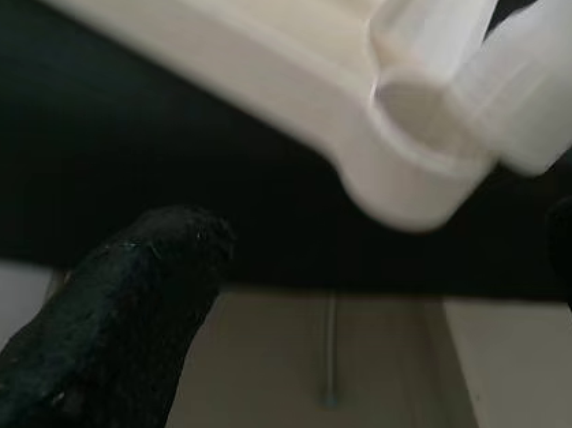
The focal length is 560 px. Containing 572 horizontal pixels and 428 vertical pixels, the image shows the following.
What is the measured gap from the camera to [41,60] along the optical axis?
0.770 ft

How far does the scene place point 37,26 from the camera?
24.3 centimetres

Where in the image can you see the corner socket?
(426, 164)

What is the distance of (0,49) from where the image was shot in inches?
9.22

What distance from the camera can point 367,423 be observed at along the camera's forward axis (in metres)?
0.85

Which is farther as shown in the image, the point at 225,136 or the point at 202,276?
the point at 225,136

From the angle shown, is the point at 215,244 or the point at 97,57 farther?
the point at 97,57

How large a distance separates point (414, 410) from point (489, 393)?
0.12 meters

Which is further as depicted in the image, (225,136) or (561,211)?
(225,136)

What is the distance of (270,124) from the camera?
23.5 centimetres

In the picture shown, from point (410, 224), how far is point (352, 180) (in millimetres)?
29

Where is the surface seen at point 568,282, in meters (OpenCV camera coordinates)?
(0.047, 0.012, 0.089)

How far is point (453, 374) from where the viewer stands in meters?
0.89

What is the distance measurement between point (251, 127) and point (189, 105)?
0.03 m

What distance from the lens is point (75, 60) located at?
238 mm

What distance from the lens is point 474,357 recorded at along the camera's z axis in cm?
86.0

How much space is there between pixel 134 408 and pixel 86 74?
19.4 centimetres

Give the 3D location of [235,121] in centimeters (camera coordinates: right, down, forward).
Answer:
(-2.1, -3.9, 23.6)
